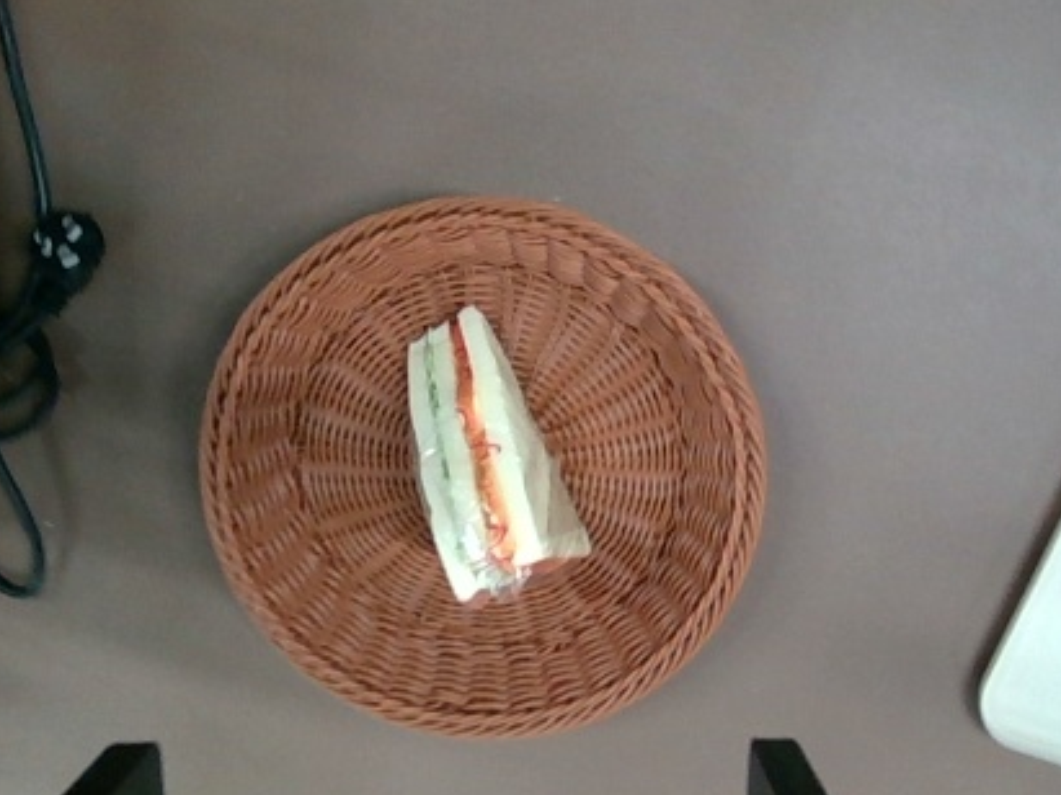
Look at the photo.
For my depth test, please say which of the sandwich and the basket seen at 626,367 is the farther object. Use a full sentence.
Depth comparison of the sandwich and the basket seen at 626,367: the farther is the basket.
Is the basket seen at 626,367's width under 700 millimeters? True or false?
True
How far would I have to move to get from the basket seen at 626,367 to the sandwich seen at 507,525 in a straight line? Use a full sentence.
In the real scene, the basket seen at 626,367 and the sandwich seen at 507,525 are separated by 128 millimeters, point to point.
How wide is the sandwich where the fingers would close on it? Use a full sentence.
The true width of the sandwich is 65 millimeters.
